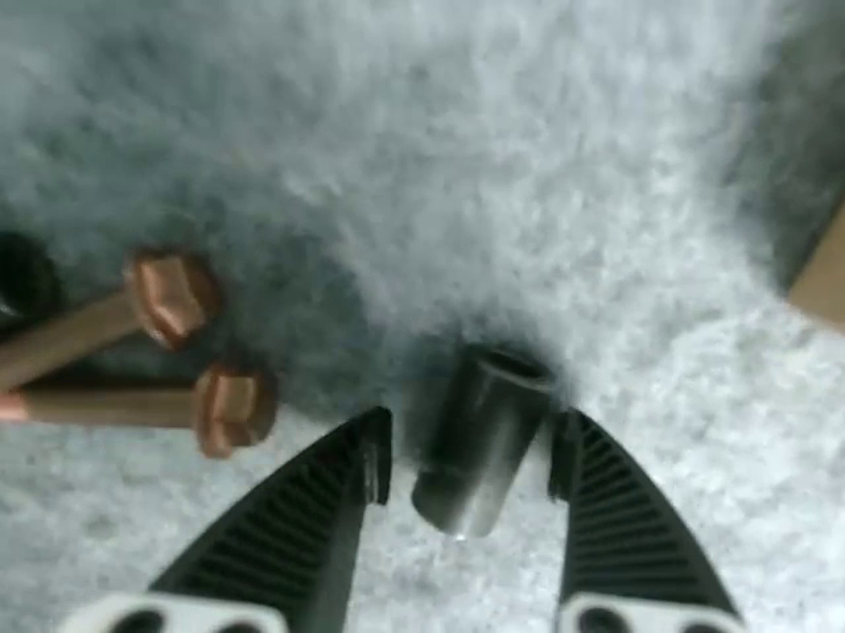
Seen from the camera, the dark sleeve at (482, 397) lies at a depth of 4 inches.
